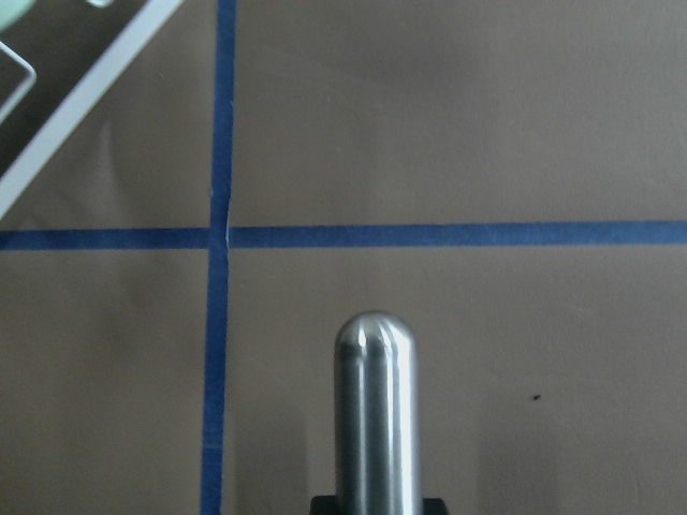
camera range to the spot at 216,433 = 220 mm
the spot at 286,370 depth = 218 mm
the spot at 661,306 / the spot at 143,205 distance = 228 mm
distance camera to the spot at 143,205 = 235 mm
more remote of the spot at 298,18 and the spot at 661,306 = The spot at 298,18
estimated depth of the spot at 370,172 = 221 mm
